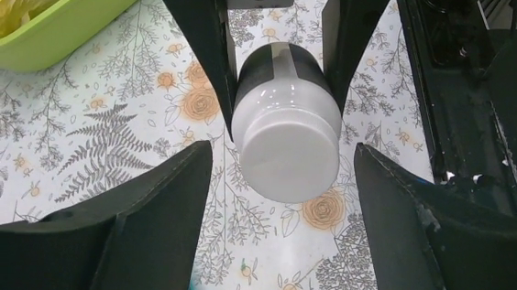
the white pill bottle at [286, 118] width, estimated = 0.047 m
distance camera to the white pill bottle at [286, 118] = 0.136 m
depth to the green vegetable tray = 0.393 m
